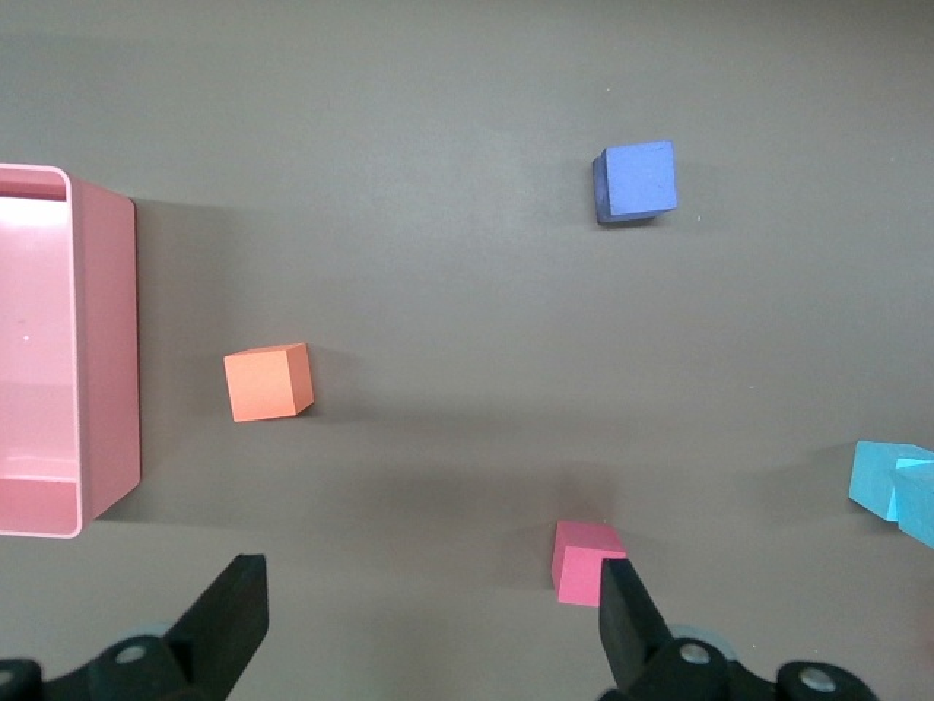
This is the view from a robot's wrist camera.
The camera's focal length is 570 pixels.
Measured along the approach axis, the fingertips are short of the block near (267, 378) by 14.1 inches.
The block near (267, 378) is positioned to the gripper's left.
